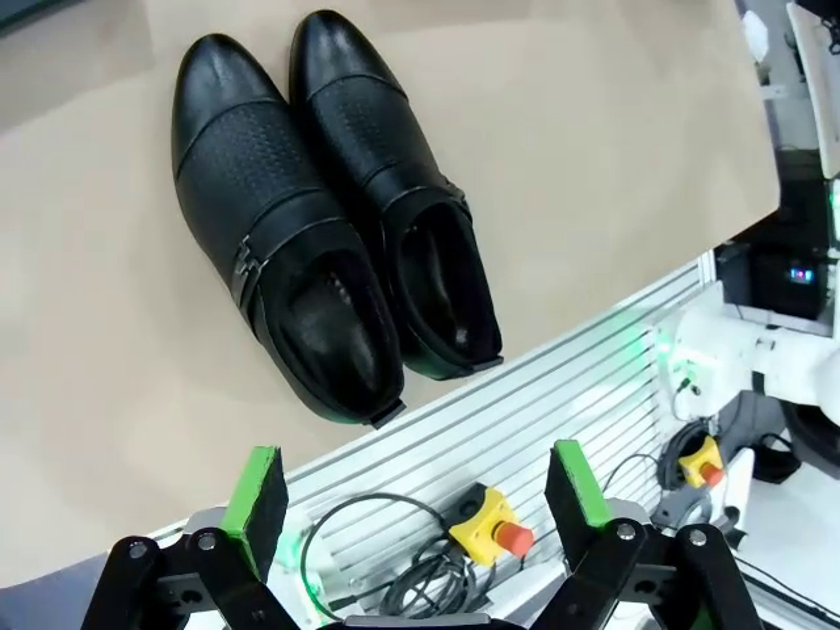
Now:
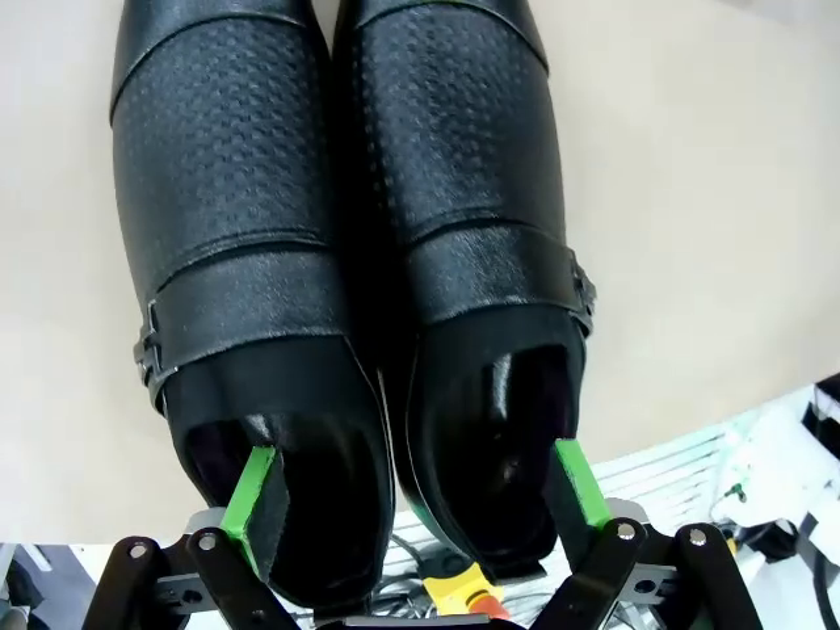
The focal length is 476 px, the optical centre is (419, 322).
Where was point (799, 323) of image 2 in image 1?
[654, 213]
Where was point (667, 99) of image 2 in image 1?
[485, 93]
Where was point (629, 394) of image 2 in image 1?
[534, 288]
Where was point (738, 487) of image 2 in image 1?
[687, 381]
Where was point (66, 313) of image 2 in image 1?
[150, 309]
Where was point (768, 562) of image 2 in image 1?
[779, 483]
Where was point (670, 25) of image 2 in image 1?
[474, 48]
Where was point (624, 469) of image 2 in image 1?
[579, 392]
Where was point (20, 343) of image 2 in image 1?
[113, 343]
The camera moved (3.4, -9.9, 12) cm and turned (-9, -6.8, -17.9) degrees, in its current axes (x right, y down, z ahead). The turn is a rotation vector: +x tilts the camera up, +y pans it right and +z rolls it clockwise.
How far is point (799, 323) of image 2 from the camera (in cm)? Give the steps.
Same point in image 1: (654, 213)
Lens distortion: too large to triangulate
Estimated depth ~ 31.6 cm
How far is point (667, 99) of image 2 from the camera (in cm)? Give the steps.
Same point in image 1: (485, 93)
Lens distortion: too large to triangulate
Estimated depth ~ 20.9 cm
